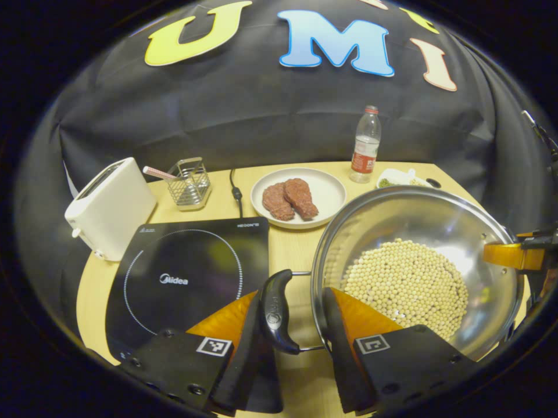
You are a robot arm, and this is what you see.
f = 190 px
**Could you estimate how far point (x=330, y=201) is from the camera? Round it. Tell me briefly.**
From where the picture was taken, point (x=330, y=201) is about 16 inches away.

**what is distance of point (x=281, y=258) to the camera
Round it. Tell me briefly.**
The camera sees point (x=281, y=258) at a depth of 12 inches.

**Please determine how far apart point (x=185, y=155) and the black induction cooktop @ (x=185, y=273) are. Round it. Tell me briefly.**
A string stretched from point (x=185, y=155) to the black induction cooktop @ (x=185, y=273) would measure 18 inches.

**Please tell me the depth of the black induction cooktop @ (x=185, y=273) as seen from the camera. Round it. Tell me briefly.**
From the viewpoint of this photo, the black induction cooktop @ (x=185, y=273) is 9 inches away.

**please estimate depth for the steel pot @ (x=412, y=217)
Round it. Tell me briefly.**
The steel pot @ (x=412, y=217) has a depth from the camera of 9 inches.

